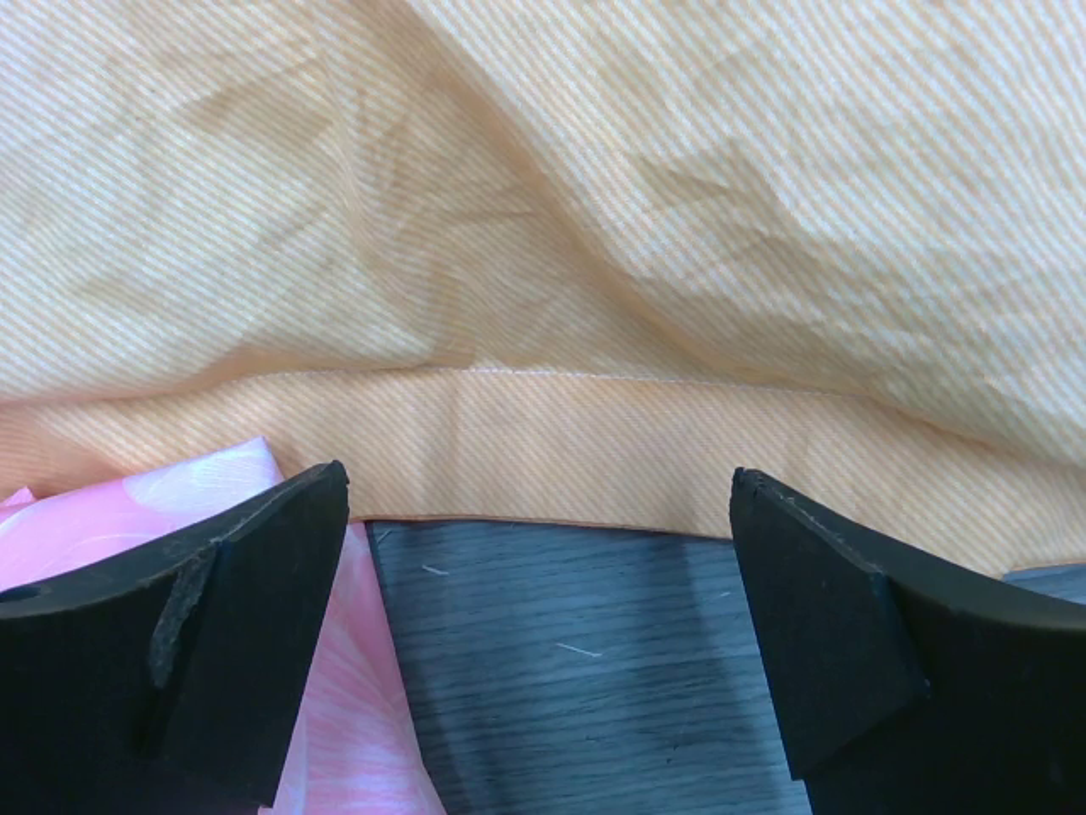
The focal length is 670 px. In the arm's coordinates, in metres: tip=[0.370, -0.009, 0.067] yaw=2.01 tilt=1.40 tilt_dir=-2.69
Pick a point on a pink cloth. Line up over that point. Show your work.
Pink cloth: at (352, 759)
Going straight down, the gripper lands at: (547, 559)
Error right in the picture ~ -0.042 m
Error up in the picture ~ -0.054 m
Picture right, in the arm's axes = (cos(yaw), sin(yaw)) = (cos(2.01), sin(2.01)) = (-0.425, 0.905)
Picture up, in the arm's axes = (-sin(yaw), cos(yaw)) = (-0.905, -0.425)
Move = error right * picture right + error up * picture up = -0.042 * (-0.425, 0.905) + (-0.054) * (-0.905, -0.425) = (0.067, -0.015) m
Target = tip + move = (0.370, -0.009) + (0.067, -0.015) = (0.437, -0.024) m
Distance to move = sqrt(0.067**2 + (-0.015)**2) = 0.069 m
Lined up to begin with (within 0.02 m)? 0.069 >= 0.02, so no
